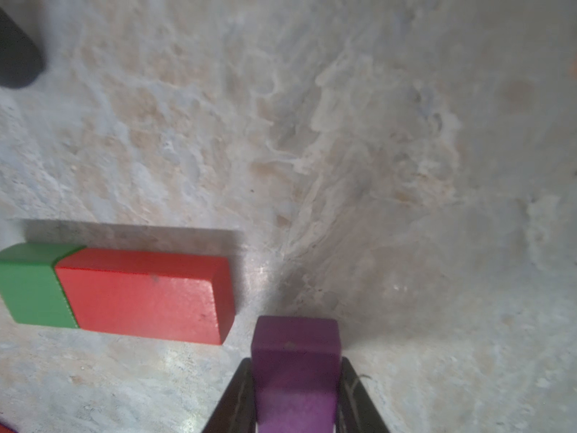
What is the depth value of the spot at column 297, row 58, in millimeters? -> 71 mm
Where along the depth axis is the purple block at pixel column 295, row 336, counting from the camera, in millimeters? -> 86 mm
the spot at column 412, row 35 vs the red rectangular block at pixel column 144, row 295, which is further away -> the red rectangular block at pixel column 144, row 295
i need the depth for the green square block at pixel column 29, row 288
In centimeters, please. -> 9.7 cm
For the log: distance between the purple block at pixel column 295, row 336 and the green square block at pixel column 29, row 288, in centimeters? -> 10.6 cm
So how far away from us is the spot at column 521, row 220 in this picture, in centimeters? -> 7.5 cm
